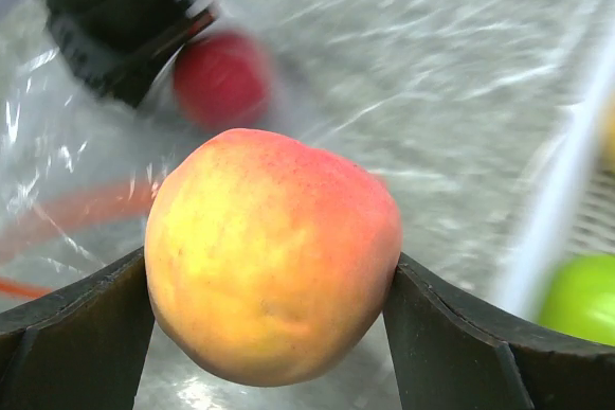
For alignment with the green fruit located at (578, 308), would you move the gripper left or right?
Right
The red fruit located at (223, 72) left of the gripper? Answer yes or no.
Yes
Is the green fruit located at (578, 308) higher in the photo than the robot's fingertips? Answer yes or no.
No
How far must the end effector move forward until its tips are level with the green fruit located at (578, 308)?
0.8 centimetres
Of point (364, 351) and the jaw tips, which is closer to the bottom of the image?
Point (364, 351)
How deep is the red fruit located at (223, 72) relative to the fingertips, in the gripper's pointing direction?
16.5 centimetres
